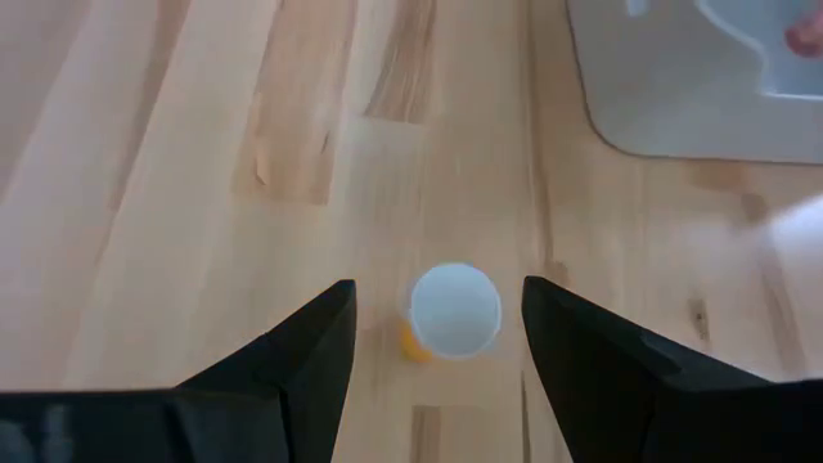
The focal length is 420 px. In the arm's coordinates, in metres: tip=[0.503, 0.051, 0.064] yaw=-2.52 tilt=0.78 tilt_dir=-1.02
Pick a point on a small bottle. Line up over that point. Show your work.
Small bottle: pixel (457, 309)
Spot straight below the gripper: (443, 308)
Offset right in the picture ≈ 0.004 m
Offset up in the picture ≈ -0.001 m
Picture right, in the arm's axes = (cos(yaw), sin(yaw)) = (cos(-2.52), sin(-2.52)) = (-0.813, -0.582)
Picture up, in the arm's axes = (-sin(yaw), cos(yaw)) = (0.582, -0.813)
Move = offset right × picture right + offset up × picture up = 0.004 × (-0.813, -0.582) + (-0.001) × (0.582, -0.813) = (-0.004, -0.002) m
New position = tip + move = (0.503, 0.051) + (-0.004, -0.002) = (0.499, 0.049) m
Distance to move = √((-0.004)² + (-0.002)²) = 0.004 m
Already lined up (within 0.02 m)? 0.004 < 0.02, so yes
